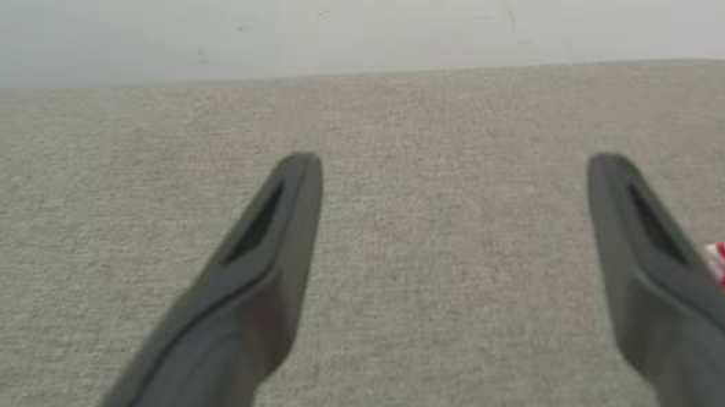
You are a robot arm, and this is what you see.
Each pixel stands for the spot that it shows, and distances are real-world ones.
The straight-line distance between point [244, 279] and point [390, 215] is 8 inches.
From the camera's viewpoint, the closer of point [390, 215] and point [205, 355] is point [205, 355].
The range from the camera to point [110, 7] is 23 inches.
The distance from the camera to point [48, 2] is 22 inches.
The distance from the camera to point [244, 279] comes out to 3 inches.
By my estimate, point [471, 202] is 12 inches from the camera.
